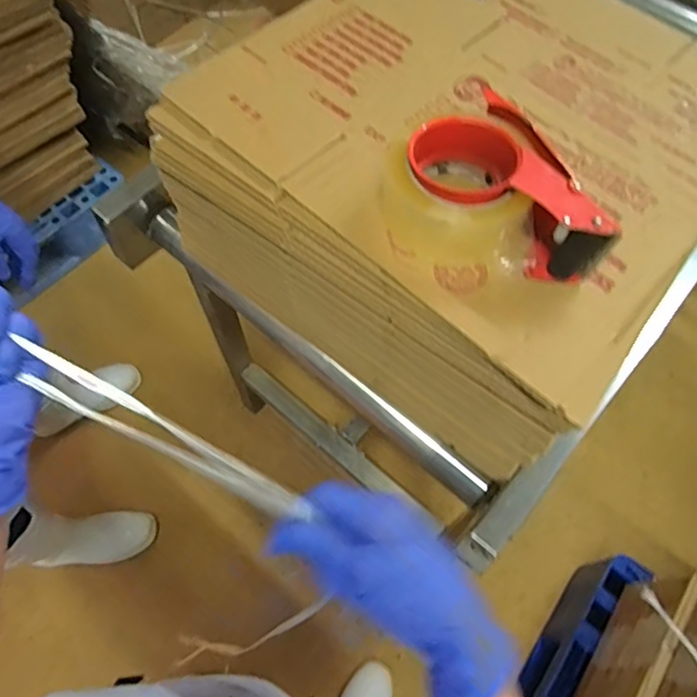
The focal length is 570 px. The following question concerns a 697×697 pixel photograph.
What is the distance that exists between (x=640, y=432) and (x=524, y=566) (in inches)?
18.25

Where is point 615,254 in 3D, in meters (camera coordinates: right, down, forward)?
(0.203, -0.071, 0.430)

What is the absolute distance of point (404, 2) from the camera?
21.98 inches

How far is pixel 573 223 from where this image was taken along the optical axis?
36.6 centimetres

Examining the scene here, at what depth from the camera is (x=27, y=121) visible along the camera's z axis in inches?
51.49

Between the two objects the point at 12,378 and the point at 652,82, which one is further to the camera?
the point at 652,82

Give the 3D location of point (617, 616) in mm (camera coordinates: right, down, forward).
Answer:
(468, 466, 988)

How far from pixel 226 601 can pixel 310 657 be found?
0.20m

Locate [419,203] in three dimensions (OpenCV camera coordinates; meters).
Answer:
(0.055, -0.111, 0.436)

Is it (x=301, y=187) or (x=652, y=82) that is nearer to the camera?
(x=301, y=187)

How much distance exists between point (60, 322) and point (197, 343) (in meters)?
0.38

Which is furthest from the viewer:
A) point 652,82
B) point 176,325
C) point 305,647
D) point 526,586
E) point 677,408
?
point 176,325

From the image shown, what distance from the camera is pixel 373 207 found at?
443mm

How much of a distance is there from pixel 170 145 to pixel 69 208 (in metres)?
1.17

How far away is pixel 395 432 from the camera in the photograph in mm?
1052

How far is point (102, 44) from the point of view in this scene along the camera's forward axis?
133.3 centimetres

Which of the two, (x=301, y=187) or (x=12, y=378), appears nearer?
(x=12, y=378)

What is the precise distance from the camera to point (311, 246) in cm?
45.7

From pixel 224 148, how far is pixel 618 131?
33.6 centimetres

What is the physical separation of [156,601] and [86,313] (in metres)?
0.80

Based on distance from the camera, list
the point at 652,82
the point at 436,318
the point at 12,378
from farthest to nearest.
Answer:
the point at 652,82, the point at 436,318, the point at 12,378

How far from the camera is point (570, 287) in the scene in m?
0.41

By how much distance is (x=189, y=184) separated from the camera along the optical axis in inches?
20.47
